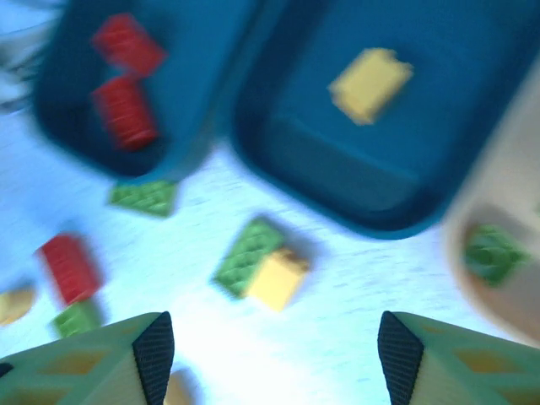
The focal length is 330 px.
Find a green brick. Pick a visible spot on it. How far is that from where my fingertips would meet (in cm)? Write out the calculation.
Where the fingertips would meet: at (276, 328), depth ≈ 9.3 cm
Green brick: at (491, 251), depth ≈ 21.3 cm
Forward = object depth - fingertip depth = 21.3 - 9.3 = 12.0 cm
Right of the fingertips ≈ 14.2 cm
Down from the fingertips ≈ -0.5 cm
Total distance = √(forward² + right² + down²) = √(12.0² + 14.2² + (-0.5)²) = 18.6 cm
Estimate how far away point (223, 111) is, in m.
0.225
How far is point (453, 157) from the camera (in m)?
0.230
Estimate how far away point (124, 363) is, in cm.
6.5
